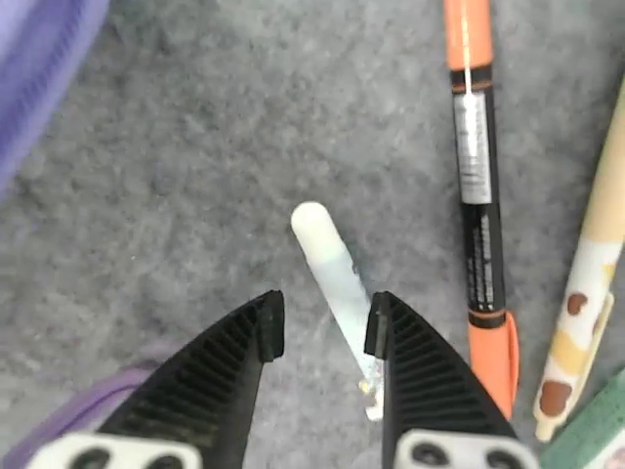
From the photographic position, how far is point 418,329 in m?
0.112

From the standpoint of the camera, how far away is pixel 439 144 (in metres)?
0.123

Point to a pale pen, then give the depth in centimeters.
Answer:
(330, 269), 12.8 centimeters

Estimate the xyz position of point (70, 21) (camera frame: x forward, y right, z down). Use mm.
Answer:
(106, -60, -51)

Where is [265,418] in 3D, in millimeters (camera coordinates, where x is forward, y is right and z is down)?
(159, -20, 66)

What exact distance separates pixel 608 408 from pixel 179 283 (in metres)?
0.153

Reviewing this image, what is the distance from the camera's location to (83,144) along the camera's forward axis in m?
0.122

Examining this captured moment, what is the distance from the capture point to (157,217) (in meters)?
0.130

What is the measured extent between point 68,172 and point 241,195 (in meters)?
0.049

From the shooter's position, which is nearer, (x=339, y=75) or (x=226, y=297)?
(x=339, y=75)

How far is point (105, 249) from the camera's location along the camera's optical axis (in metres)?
0.134

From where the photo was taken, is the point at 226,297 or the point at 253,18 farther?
the point at 226,297

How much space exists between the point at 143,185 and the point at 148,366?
0.064 m

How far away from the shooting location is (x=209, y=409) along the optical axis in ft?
0.278

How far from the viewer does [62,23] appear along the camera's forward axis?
105 mm

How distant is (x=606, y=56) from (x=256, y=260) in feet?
0.366

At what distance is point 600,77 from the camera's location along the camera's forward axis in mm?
117

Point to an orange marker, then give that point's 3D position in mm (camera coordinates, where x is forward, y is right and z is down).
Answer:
(480, 185), at (119, 43, -14)
